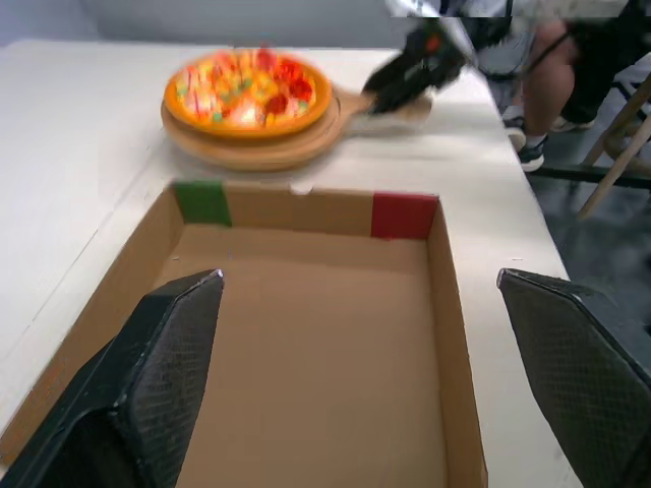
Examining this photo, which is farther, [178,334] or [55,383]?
[55,383]

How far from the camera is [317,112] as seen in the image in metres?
0.369

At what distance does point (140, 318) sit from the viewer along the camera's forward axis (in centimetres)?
7.0

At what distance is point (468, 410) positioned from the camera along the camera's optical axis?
19.8 centimetres

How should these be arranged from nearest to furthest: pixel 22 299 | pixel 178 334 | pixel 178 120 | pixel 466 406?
pixel 178 334 → pixel 466 406 → pixel 22 299 → pixel 178 120

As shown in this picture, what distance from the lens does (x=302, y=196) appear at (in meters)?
0.311

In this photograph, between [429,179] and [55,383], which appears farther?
[429,179]

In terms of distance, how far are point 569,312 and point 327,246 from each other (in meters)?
0.257

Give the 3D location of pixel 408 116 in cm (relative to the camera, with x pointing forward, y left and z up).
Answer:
(43.1, -8.8, 13.9)

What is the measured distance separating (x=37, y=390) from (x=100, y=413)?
18.8 centimetres

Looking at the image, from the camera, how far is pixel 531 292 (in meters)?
0.087

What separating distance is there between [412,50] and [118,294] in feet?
1.108

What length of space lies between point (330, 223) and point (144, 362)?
0.887 ft

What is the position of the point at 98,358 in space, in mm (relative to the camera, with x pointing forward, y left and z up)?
(63, 36, -18)

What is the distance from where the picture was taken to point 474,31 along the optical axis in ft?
1.204

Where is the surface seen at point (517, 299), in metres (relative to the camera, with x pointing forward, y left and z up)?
(0.094, -0.045, -0.013)

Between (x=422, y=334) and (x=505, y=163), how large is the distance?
0.785ft

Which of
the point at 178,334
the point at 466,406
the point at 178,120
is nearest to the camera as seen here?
the point at 178,334

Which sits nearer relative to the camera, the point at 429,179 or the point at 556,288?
the point at 556,288

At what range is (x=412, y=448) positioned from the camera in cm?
21.9

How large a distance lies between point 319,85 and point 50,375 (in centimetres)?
32.6

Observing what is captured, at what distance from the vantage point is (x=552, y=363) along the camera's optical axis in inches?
3.11

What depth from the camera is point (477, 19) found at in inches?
14.20
